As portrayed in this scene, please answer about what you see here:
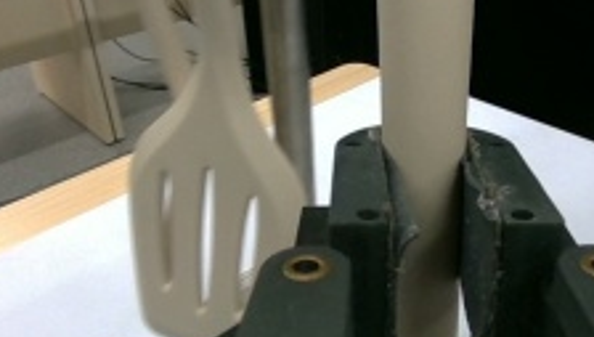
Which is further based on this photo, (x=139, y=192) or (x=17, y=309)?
(x=17, y=309)

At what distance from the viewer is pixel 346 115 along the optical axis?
58.1 centimetres

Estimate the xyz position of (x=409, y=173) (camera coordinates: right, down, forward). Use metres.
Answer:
(0.016, 0.001, 0.080)

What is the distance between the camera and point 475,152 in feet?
0.270

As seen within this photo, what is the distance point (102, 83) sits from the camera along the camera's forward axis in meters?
1.745

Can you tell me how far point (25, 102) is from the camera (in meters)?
2.111

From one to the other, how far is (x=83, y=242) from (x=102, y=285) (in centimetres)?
5.0

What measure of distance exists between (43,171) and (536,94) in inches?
53.56

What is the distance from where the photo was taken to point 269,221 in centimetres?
19.5

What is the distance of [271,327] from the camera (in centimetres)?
6.2

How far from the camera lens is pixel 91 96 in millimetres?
1807

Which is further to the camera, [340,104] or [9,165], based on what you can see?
[9,165]

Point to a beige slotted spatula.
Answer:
[205, 216]

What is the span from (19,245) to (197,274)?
0.269 m

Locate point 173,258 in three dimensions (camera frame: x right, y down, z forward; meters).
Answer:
(-0.044, 0.033, 0.223)

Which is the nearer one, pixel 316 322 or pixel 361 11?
pixel 316 322

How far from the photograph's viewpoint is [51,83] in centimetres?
202.0

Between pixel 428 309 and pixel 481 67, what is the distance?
130.7cm
